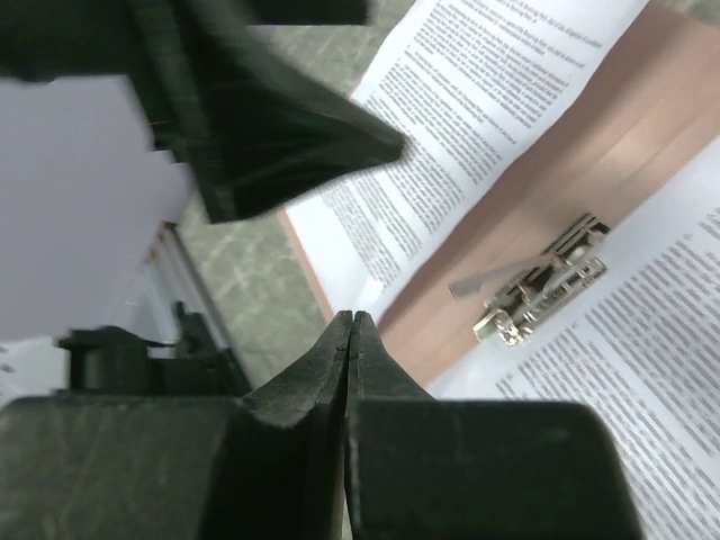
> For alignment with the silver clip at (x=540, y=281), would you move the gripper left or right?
Right
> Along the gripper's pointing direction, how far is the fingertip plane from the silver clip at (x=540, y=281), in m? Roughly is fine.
~0.08 m
